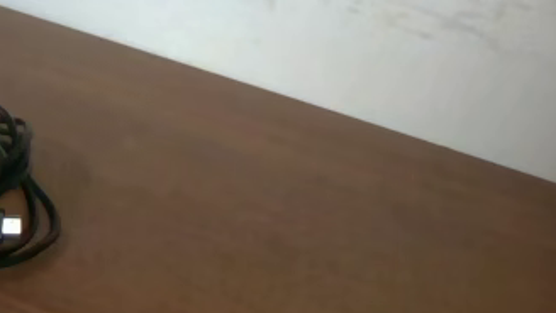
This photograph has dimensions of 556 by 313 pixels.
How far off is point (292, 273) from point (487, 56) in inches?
13.68

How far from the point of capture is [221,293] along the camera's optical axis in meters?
0.342

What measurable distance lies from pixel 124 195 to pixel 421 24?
359mm

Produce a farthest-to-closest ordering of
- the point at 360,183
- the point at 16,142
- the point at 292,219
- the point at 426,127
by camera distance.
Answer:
the point at 426,127 > the point at 360,183 > the point at 292,219 > the point at 16,142

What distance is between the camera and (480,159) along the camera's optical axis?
2.061ft

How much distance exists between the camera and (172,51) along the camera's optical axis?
2.068 ft

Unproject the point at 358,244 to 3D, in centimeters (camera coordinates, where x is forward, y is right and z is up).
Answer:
(42.7, 6.1, -6.7)

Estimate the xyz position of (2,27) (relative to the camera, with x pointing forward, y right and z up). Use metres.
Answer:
(0.580, -0.299, 0.140)

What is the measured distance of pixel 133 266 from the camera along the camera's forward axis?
1.117 feet

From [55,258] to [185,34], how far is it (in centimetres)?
35.5

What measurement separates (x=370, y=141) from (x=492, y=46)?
0.525 feet

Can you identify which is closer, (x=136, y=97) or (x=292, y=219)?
(x=292, y=219)

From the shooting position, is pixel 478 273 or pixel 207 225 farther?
pixel 478 273

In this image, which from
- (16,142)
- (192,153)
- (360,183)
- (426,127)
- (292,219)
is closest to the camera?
(16,142)

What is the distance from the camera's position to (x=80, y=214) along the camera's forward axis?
0.367m

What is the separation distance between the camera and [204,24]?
611 mm

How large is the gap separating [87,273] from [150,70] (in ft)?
1.023

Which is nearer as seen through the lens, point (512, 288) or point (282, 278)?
point (282, 278)

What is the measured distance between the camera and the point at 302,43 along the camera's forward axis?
604 millimetres

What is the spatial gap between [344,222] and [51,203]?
0.223 metres

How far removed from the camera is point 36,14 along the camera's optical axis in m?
0.633

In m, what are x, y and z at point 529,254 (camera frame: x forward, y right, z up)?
(0.486, 0.217, -0.085)

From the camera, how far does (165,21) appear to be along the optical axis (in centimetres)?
61.5
